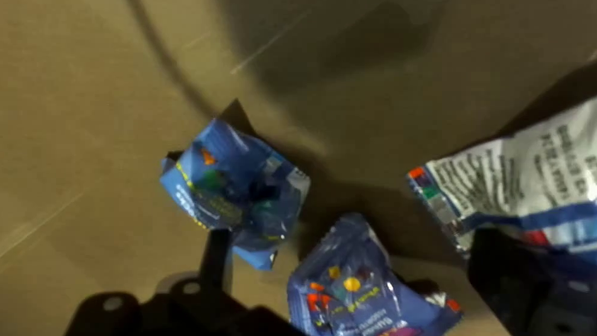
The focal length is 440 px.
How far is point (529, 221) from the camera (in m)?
0.13
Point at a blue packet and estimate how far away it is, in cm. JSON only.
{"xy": [234, 184], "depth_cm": 17.1}
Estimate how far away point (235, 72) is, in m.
0.16
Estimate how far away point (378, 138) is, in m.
0.16
